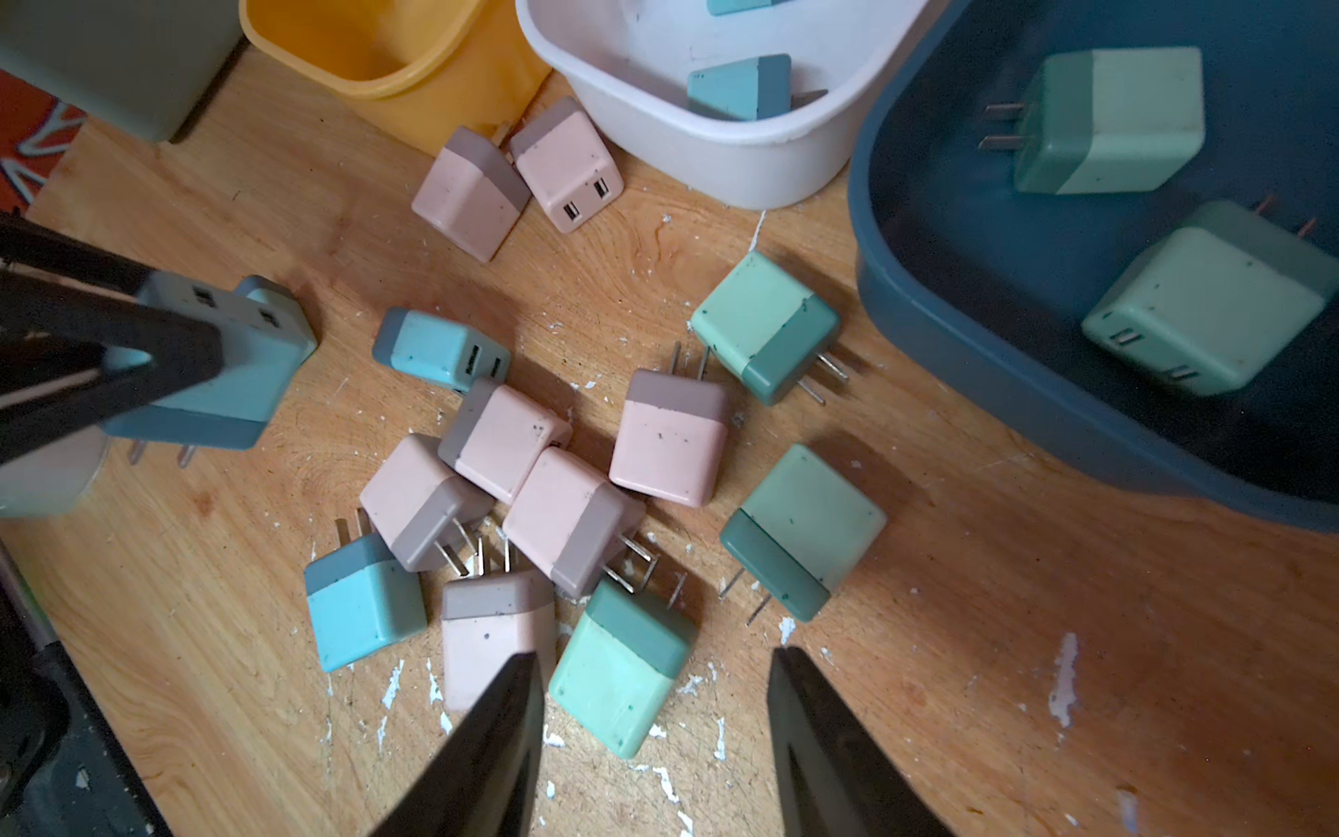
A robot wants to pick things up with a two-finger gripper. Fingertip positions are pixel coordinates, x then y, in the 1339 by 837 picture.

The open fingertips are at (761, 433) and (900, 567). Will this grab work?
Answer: Yes

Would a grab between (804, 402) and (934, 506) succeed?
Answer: No

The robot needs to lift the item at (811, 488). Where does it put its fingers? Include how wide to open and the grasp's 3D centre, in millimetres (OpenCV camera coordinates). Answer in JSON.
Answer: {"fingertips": [[709, 584], [898, 483]], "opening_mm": 82, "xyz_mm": [57, 46, 183]}

